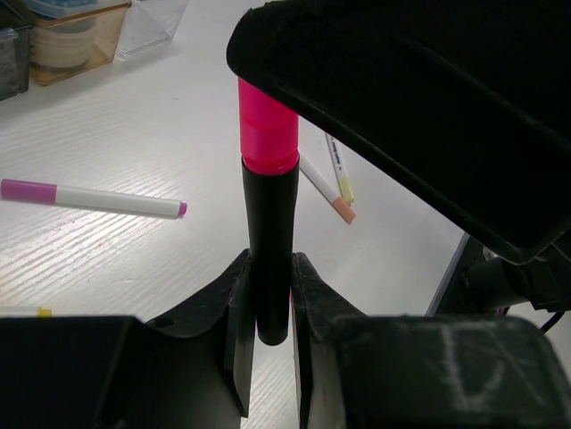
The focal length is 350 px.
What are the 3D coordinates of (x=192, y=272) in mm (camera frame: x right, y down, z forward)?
(-76, 42, 276)

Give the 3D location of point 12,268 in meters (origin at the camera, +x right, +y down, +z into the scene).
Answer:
(-0.171, 0.030, 0.214)

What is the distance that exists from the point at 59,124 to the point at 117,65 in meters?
0.089

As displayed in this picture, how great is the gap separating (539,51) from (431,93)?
0.064 ft

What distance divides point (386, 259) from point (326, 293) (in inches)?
13.27

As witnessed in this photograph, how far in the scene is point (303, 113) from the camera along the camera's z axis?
3.01 inches

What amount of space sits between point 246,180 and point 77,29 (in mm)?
243

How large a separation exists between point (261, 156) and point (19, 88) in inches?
10.30

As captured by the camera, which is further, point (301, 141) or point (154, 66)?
point (301, 141)

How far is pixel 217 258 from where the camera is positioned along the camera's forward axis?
0.293 metres

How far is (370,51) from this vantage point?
2.77 inches

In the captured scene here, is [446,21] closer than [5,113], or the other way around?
[446,21]

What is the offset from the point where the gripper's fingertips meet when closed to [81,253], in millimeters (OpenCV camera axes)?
(-136, 7, 89)

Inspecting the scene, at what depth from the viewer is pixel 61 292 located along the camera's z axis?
0.730 ft

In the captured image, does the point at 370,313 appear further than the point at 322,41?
Yes

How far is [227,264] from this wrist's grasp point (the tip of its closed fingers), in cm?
15.6

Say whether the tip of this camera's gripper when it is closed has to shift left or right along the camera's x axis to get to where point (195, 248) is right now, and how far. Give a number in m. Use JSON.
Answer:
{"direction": "left", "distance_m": 0.070}

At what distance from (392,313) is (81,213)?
0.312 m

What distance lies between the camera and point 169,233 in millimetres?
280

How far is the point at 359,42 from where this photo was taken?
7.0 centimetres

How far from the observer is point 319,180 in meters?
0.402

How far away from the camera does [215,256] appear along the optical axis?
0.294 meters

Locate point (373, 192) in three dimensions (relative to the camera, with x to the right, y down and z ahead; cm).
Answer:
(11.1, -3.5, 45.6)

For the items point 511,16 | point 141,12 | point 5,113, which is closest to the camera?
point 511,16

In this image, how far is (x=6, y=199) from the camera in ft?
0.748

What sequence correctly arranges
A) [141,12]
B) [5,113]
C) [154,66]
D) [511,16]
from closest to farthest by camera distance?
[511,16] → [5,113] → [141,12] → [154,66]

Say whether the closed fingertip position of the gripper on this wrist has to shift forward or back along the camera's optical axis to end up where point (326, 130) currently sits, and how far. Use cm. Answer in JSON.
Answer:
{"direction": "back", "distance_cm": 7.2}
